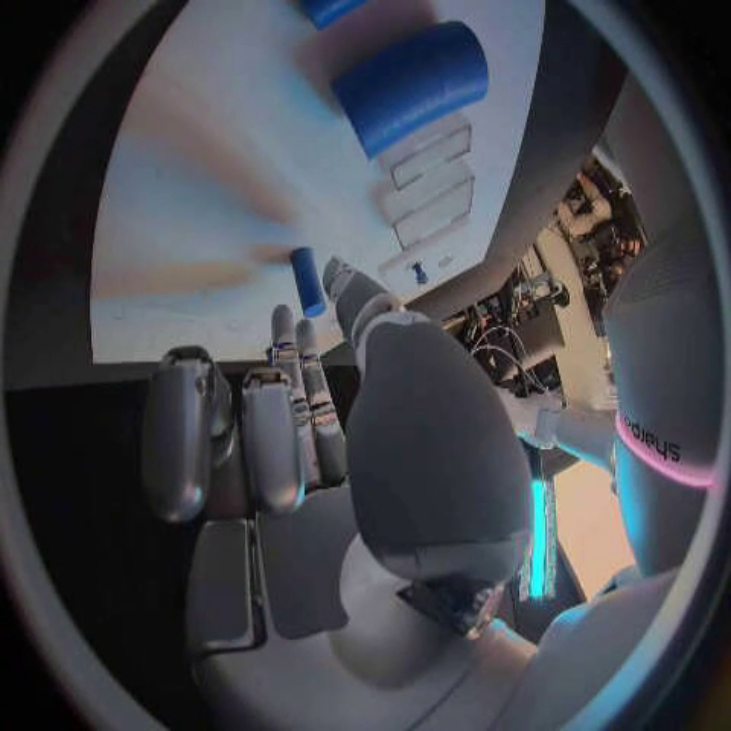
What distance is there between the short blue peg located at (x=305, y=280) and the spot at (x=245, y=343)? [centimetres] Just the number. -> 15.4
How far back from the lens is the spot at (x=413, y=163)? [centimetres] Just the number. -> 9.7
